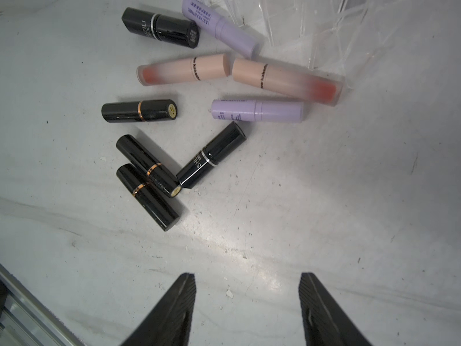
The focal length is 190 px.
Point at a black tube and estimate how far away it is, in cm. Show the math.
Pixel: (163, 28)
Endpoints: (122, 18), (198, 36)
Size in the image = sqrt((198 - 122)**2 + (36 - 18)**2) = 78 px
Real size ~ 7.9 cm
Depth = focal length * real size / size in the image = 190 * 7.9 / 78 = 19.2 cm
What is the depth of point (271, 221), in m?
0.186
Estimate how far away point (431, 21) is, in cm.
14.6
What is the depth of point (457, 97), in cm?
14.5
